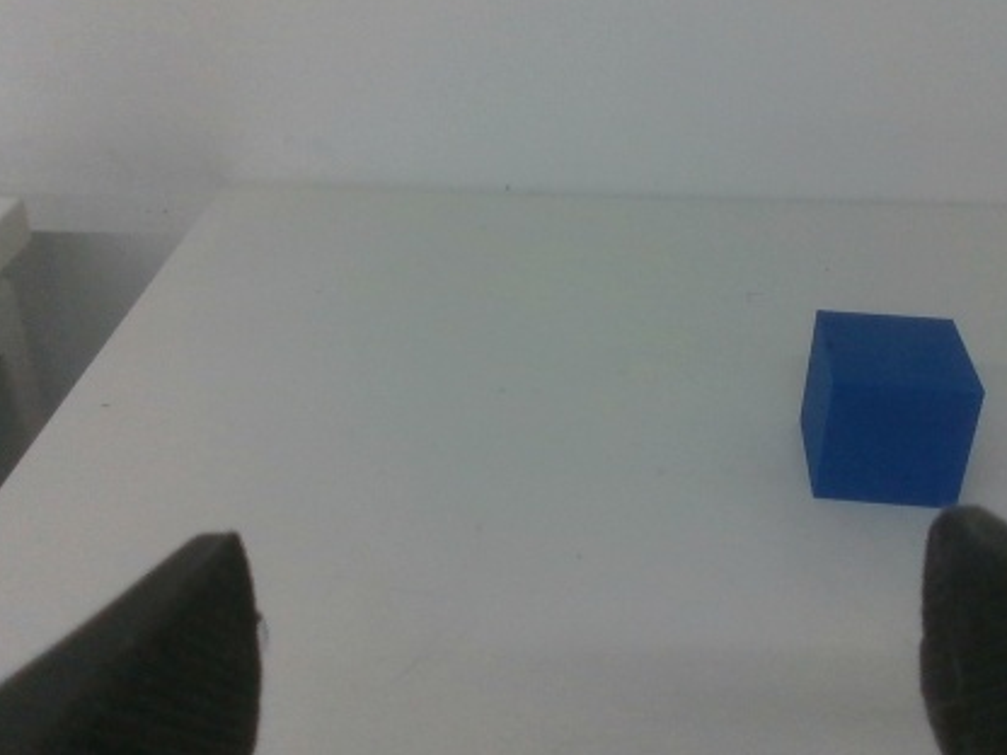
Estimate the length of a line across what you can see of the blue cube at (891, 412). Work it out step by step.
Physical size ≈ 6.7 cm
Endpoints: (884, 503), (899, 317)
Size in pixels = √((899 - 884)² + (503 - 317)²) = 187 px
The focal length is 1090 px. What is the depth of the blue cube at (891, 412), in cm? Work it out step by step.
Distance from the camera = focal length × physical size / size in pixels = 1090 × 6.7 / 187 = 39.1 cm
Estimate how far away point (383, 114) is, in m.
0.607
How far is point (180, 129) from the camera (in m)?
0.614
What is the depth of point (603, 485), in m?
0.401
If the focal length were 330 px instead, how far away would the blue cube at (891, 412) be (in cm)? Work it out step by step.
Distance from the camera = focal length × physical size / size in pixels = 330 × 6.7 / 187 = 11.8 cm
